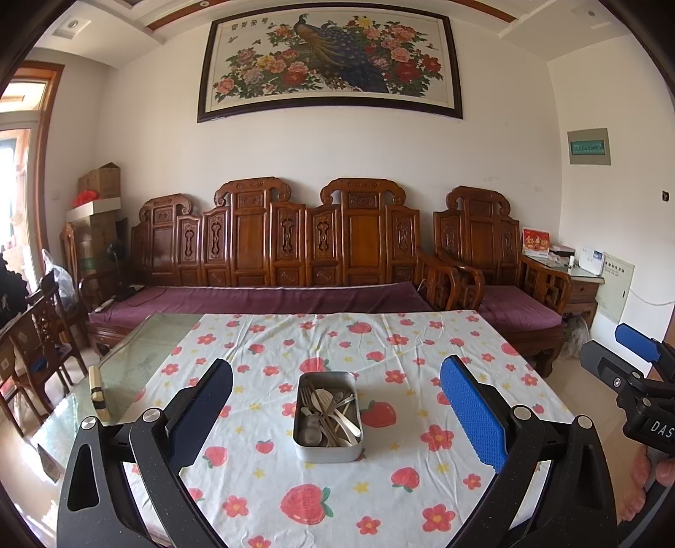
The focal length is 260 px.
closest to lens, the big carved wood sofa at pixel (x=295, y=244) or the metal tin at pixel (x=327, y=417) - The metal tin
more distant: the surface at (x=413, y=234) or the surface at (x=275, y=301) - The surface at (x=413, y=234)
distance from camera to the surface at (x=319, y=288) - 1.5m
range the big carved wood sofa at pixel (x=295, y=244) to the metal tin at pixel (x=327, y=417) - 1.2m
